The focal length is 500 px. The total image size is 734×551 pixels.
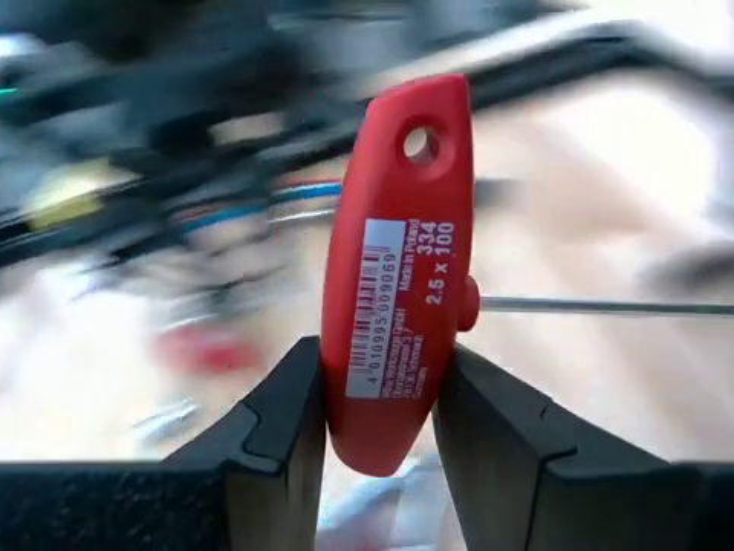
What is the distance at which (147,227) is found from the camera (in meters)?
0.284

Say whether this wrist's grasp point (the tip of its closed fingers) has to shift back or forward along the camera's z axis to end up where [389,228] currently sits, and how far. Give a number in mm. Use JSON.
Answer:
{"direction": "back", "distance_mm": 30}

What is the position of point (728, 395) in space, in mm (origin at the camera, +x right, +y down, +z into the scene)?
(183, 61, 262)

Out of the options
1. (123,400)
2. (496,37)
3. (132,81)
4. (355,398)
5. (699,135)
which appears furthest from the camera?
(496,37)

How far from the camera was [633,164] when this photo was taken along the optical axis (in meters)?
0.411

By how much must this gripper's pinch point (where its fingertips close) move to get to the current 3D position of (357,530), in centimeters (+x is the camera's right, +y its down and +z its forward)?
(-0.9, 11.0, 14.0)

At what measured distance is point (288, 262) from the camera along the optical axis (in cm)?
42.0

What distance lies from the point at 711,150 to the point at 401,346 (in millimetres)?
425

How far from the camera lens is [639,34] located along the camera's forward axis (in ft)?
1.742

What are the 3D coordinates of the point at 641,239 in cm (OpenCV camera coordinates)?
(18.8, -2.5, 35.3)

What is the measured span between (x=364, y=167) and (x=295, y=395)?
0.121 feet

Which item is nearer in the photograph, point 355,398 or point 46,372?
point 355,398

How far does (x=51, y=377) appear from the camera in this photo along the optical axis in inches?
14.97

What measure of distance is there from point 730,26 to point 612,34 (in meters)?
0.106

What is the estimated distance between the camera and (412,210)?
0.079m

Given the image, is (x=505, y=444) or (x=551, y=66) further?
(x=551, y=66)

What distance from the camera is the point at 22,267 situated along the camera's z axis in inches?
20.28

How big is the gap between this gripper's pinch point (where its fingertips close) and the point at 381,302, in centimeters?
3.0

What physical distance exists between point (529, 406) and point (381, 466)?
0.039m

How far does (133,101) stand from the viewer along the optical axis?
0.812 ft

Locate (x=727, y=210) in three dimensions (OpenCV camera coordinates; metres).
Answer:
(0.246, -0.045, 0.354)

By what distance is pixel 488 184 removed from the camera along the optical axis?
437 mm

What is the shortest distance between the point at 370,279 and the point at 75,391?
1.213 ft

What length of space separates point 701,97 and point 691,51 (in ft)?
0.229

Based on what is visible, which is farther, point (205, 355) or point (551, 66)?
point (551, 66)

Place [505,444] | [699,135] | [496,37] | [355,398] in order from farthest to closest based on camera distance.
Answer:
[496,37], [699,135], [355,398], [505,444]

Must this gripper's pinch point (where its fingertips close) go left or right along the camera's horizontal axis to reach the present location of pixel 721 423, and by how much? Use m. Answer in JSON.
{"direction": "right", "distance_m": 0.170}
